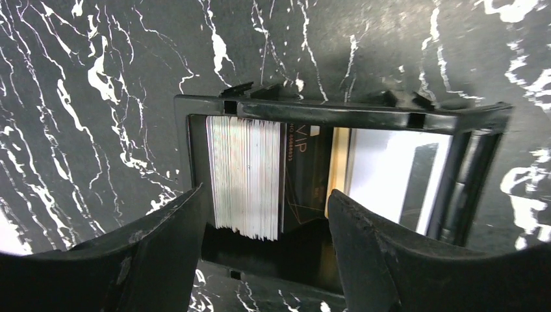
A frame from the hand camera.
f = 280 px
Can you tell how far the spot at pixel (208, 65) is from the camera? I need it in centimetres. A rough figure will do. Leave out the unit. 22
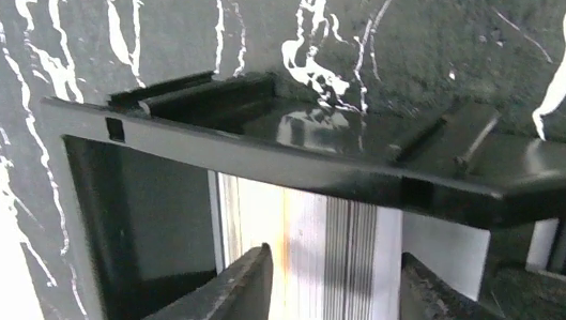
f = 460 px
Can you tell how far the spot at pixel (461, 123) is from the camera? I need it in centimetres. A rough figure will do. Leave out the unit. 13
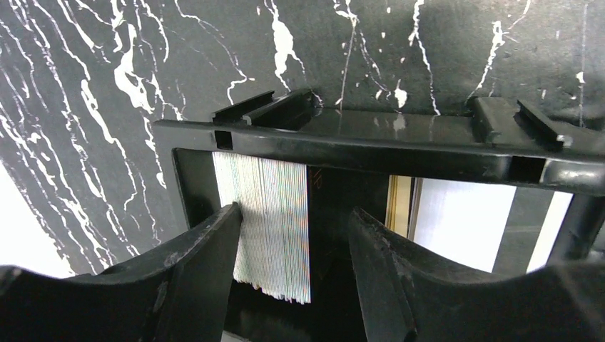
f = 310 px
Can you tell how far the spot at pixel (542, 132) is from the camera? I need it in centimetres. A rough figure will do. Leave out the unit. 10
